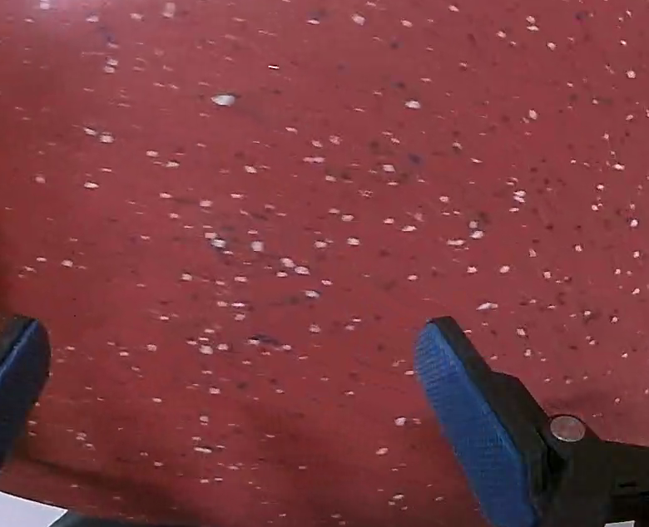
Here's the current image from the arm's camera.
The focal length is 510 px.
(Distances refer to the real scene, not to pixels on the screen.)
<question>How much is the distance from pixel [6, 370] to pixel [245, 332]?</question>
<answer>12 centimetres</answer>
<question>Which one's nearer, pixel [245, 332] or pixel [6, 370]?</question>
<answer>pixel [6, 370]</answer>
<question>Guess how far pixel [488, 383] is from the lens.</question>
<answer>10 centimetres</answer>
<question>Which sits in front relative to the camera, pixel [87, 426] or pixel [185, 116]?</question>
<answer>pixel [185, 116]</answer>
<question>how far between pixel [185, 116] and pixel [488, 383]</question>
<answer>14 centimetres</answer>
